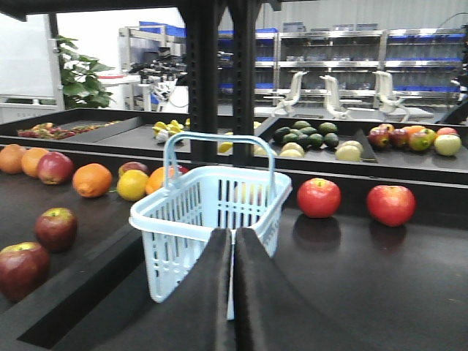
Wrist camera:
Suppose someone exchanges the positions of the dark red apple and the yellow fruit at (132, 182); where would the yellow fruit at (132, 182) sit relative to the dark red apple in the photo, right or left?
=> Left.
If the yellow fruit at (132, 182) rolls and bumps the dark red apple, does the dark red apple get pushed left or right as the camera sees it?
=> Left.
